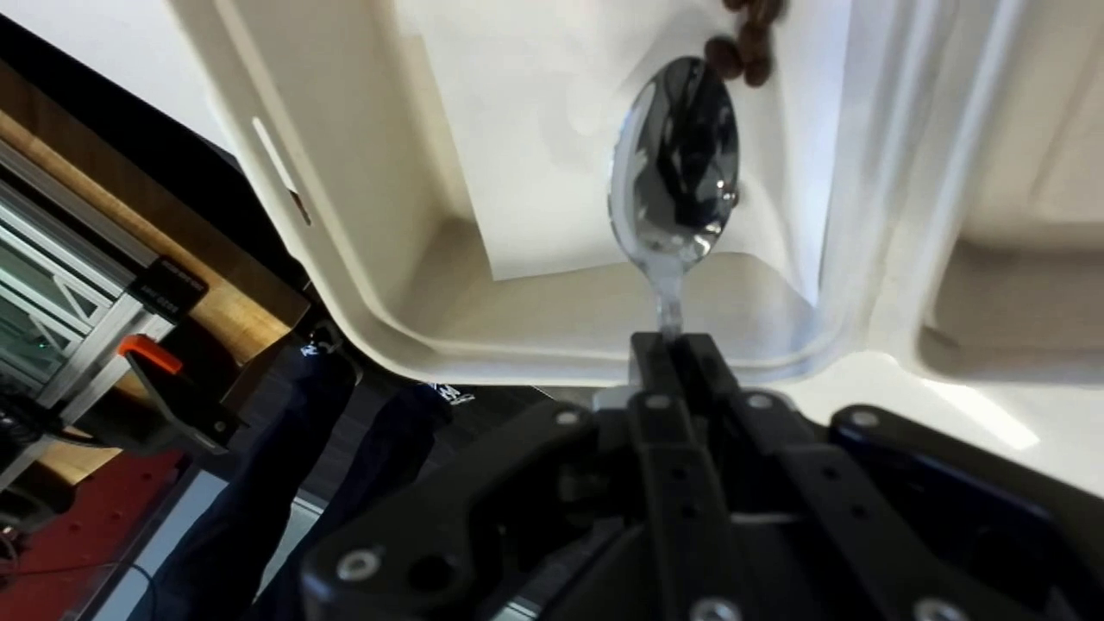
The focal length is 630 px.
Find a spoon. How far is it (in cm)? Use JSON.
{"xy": [677, 164], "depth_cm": 15.8}
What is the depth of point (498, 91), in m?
0.186
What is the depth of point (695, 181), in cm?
15.9
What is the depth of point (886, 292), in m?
0.173
